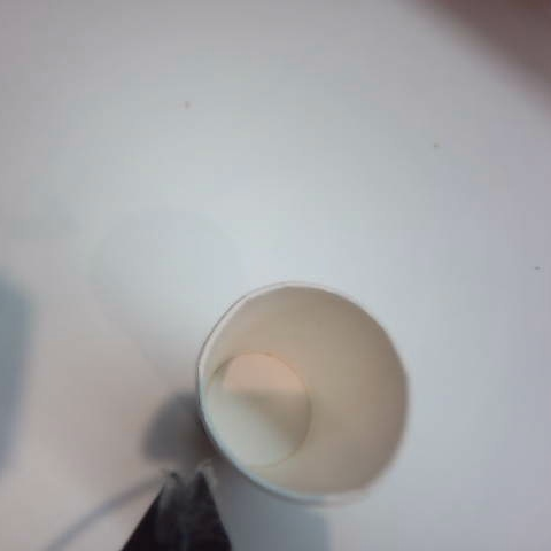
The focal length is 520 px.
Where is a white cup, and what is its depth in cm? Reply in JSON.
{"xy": [302, 385], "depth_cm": 26.7}
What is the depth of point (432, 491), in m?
0.260
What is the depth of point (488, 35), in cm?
38.5
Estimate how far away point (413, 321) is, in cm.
29.2
